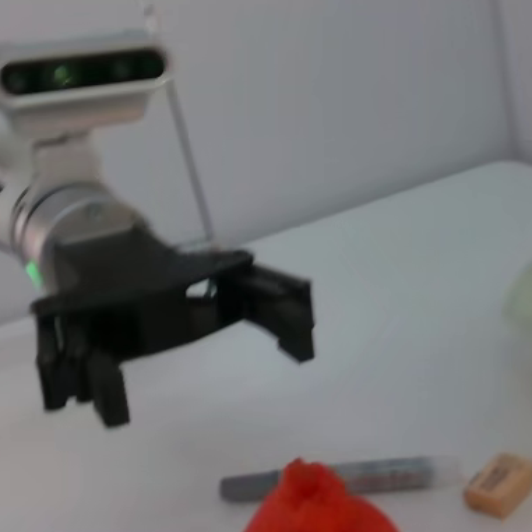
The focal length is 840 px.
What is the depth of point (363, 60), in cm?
91.0
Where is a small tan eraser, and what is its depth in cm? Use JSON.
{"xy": [499, 482], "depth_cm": 40.5}
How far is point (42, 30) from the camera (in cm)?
80.4
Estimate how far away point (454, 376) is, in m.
0.530
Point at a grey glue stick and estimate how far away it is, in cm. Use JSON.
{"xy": [358, 475], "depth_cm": 43.7}
